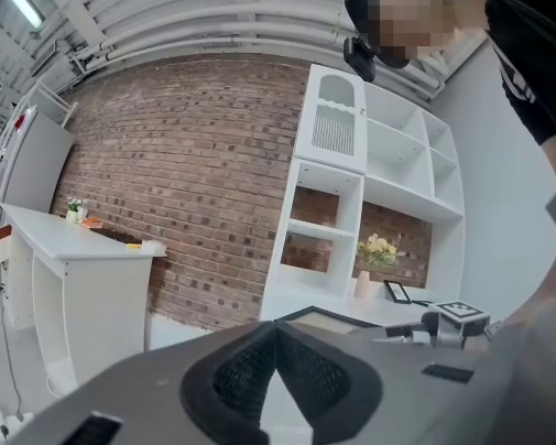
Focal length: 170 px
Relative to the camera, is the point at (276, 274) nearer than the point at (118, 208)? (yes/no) Yes.
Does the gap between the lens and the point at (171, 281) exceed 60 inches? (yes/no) No.
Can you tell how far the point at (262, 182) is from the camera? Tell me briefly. Maybe 36.0 inches.
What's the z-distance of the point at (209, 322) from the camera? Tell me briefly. It's roughly 30.3 inches from the lens.
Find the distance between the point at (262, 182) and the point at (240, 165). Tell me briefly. Looks like 6.5 inches.
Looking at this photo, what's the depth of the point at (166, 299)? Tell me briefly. Close to 30.4 inches.
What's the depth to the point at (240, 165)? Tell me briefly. Looks like 36.4 inches.
